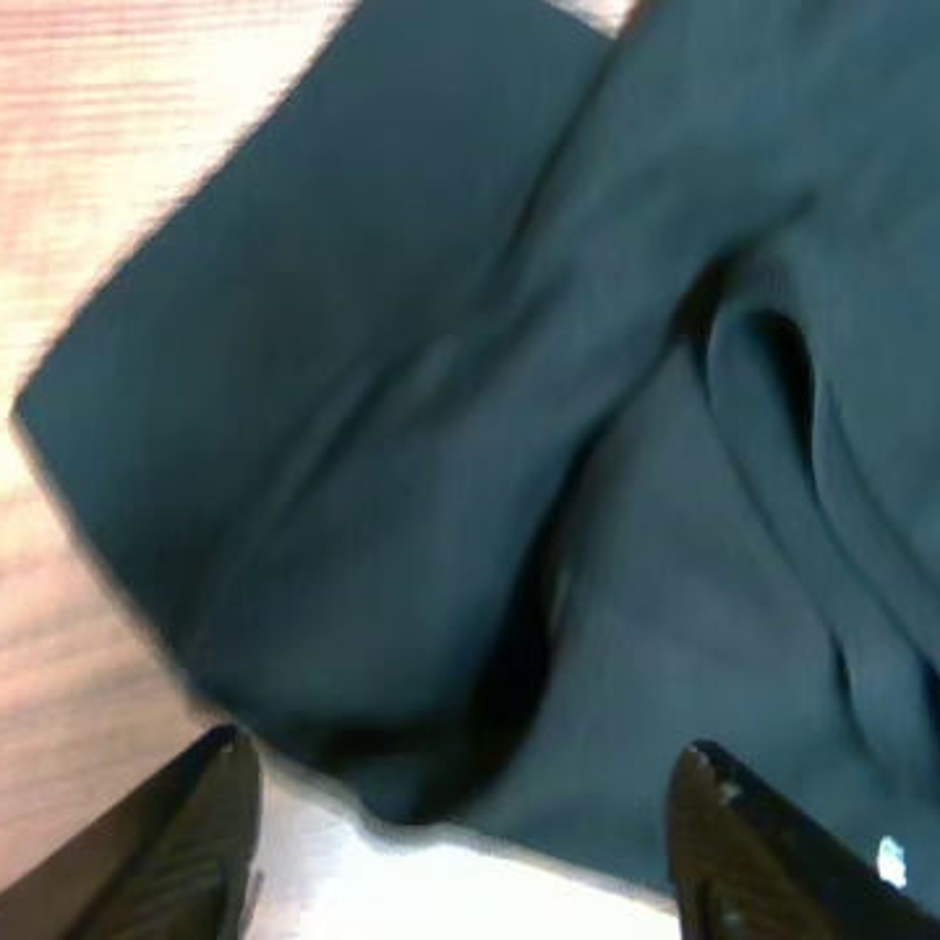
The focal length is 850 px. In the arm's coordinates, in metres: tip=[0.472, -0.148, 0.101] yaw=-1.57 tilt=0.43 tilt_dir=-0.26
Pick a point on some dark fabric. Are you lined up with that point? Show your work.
Dark fabric: pixel (680, 387)
Spot straight below the gripper: (417, 609)
Gap right in the image ≈ 0.061 m
Gap up in the image ≈ 0.050 m
Image right, in the arm's axes = (cos(yaw), sin(yaw)) = (cos(-1.57), sin(-1.57)) = (0.001, -1.000)
Image up, in the arm's axes = (-sin(yaw), cos(yaw)) = (1.000, 0.001)
Move = gap right × image right + gap up × image up = 0.061 × (0.001, -1.000) + 0.050 × (1.000, 0.001) = (0.050, -0.061) m
New position = tip + move = (0.472, -0.148) + (0.050, -0.061) = (0.522, -0.209) m
Length of the move = √(0.050² + (-0.061)²) = 0.079 m
Lined up (within 0.02 m)? 0.079 ≥ 0.02, so no
